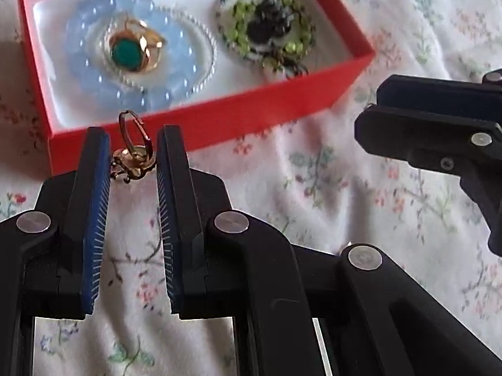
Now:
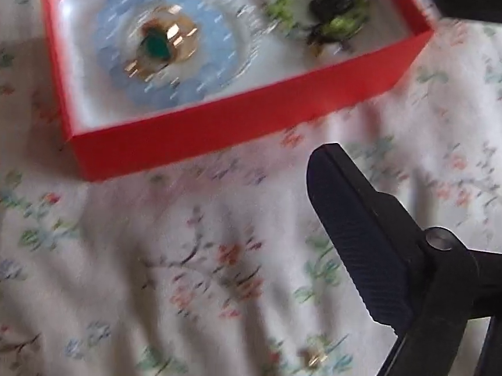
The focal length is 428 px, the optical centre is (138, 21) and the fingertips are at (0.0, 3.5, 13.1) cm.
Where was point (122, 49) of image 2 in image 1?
[92, 56]
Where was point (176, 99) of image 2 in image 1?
[146, 105]
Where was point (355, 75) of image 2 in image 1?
[300, 93]
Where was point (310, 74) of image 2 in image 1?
[262, 90]
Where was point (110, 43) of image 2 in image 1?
[82, 50]
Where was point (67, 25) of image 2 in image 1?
[39, 31]
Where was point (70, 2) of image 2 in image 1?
[41, 9]
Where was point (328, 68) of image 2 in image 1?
[278, 85]
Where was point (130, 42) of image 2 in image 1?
[99, 50]
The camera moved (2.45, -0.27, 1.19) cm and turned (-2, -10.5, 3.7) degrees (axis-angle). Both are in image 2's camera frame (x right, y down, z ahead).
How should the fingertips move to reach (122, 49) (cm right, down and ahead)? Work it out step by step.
Match in image 1: (92, 56)
Lens distortion: small
Without the rotation = (92, 56) rotated by (2, 10.5, -3.7) degrees = (173, 41)
Shift in x = 173 - 122 = 51 px
Pixels from centre = 173 - 138 = 35 px
Depth = (focal length * move right - pixels from centre * move ahead) / shift = (428 * 2.45 - 35 * 1.19) / 51 = (1048.6 - 41.65) / 51 = 1006.95 / 51 = 19.7 cm
Right of the camera = (x - centre x) * depth / focal length = (122 - 138) * 19.7 / 428 = -0.7 cm
Down from the camera = (y - centre y) * depth / focal length = (49 - 21) * 19.7 / 428 = 1.3 cm
Offset = (right, down, depth) - fingertips = (-0.7, 1.3, 19.7) - (0.0, 3.5, 13.1) = (-0.7, -2.2, 6.6) cm
If I closed now, would that point be between the fingertips? no
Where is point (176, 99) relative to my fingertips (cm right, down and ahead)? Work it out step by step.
Match in image 1: (146, 105)
Lens distortion: small
Without the rotation = (146, 105) rotated by (2, 10.5, -3.7) degrees = (230, 88)
Shift in x = 230 - 176 = 54 px
Pixels from centre = 230 - 138 = 92 px
Depth = (focal length * move right - pixels from centre * move ahead) / shift = (428 * 2.45 - 92 * 1.19) / 54 = (1048.6 - 109.48) / 54 = 939.12 / 54 = 17.4 cm
Right of the camera = (x - centre x) * depth / focal length = (176 - 138) * 17.4 / 428 = 1.5 cm
Down from the camera = (y - centre y) * depth / focal length = (99 - 21) * 17.4 / 428 = 3.2 cm
Offset = (right, down, depth) - fingertips = (1.5, 3.2, 17.4) - (0.0, 3.5, 13.1) = (1.5, -0.3, 4.3) cm
If I closed now, would that point be between the fingertips? no
